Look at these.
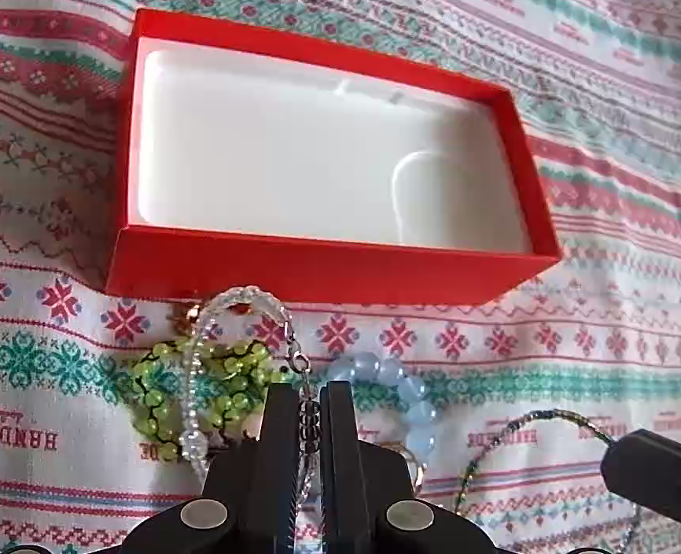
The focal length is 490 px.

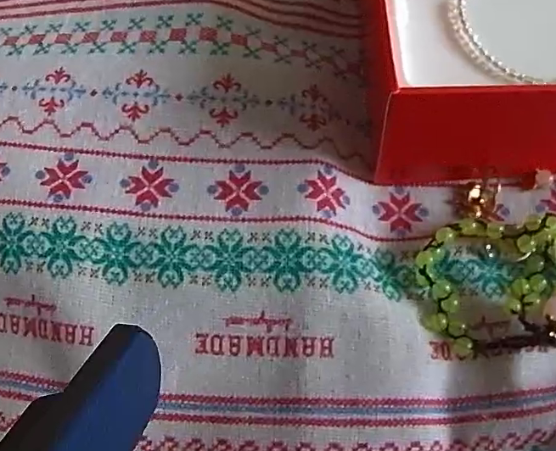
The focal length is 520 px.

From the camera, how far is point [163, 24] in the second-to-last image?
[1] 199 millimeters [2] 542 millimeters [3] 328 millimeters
[1]

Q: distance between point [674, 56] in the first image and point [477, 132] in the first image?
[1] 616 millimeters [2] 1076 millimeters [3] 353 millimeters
[3]

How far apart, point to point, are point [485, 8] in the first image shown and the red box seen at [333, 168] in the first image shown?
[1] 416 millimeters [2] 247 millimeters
[2]

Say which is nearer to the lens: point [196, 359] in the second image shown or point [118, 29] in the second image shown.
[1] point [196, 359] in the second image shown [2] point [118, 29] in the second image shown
[1]

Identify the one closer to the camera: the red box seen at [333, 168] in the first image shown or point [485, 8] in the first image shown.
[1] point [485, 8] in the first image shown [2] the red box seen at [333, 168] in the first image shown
[2]

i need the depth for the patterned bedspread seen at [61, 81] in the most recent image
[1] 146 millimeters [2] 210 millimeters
[2]

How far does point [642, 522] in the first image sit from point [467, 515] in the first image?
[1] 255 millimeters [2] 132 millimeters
[2]

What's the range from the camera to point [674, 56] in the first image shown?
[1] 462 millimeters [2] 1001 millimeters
[1]

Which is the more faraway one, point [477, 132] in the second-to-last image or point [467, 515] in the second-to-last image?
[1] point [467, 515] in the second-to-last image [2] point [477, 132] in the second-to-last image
[2]

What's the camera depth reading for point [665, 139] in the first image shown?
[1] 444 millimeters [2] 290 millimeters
[1]

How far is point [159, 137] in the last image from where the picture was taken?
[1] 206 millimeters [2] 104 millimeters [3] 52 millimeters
[1]

